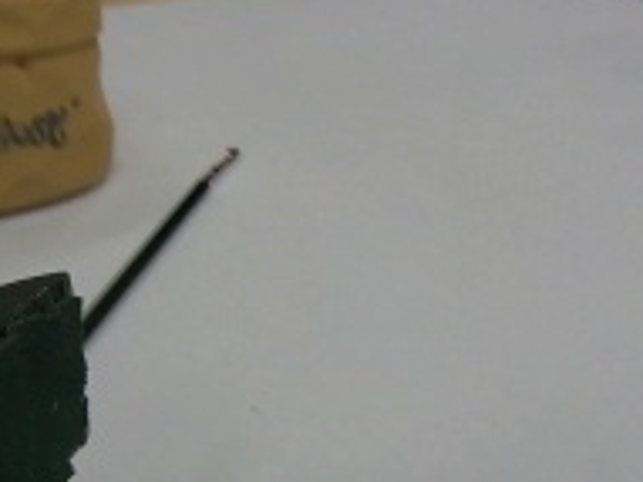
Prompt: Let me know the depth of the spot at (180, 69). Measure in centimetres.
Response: 40.0

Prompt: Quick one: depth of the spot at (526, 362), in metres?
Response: 0.230

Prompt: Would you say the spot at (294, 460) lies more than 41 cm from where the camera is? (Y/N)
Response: N

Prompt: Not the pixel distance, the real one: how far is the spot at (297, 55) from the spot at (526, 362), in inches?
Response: 10.6

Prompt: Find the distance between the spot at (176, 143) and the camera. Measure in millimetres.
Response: 329

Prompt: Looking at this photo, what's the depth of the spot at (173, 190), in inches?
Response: 11.6

